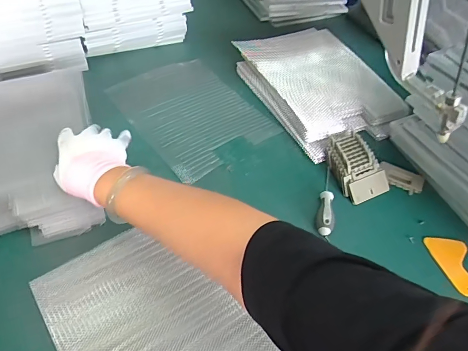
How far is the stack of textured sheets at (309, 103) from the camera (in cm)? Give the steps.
Endpoints: (232, 42), (408, 113)
Actual size ≈ 43.5 cm
Size in pixels = √((408 - 232)² + (113 - 42)²) = 190 px
Focal length ≈ 370 px
Distance = focal length × actual size / size in pixels = 370 × 43.5 / 190 = 84.7 cm
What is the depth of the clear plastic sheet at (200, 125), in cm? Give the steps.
Endpoints: (105, 91), (281, 130)
Actual size ≈ 39.6 cm
Size in pixels = √((281 - 105)² + (130 - 91)²) = 180 px
Distance = focal length × actual size / size in pixels = 370 × 39.6 / 180 = 81.4 cm
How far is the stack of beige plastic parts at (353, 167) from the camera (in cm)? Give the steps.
Endpoints: (337, 133), (371, 198)
Actual size ≈ 14.2 cm
Size in pixels = √((371 - 337)² + (198 - 133)²) = 73 px
Distance = focal length × actual size / size in pixels = 370 × 14.2 / 73 = 72.0 cm
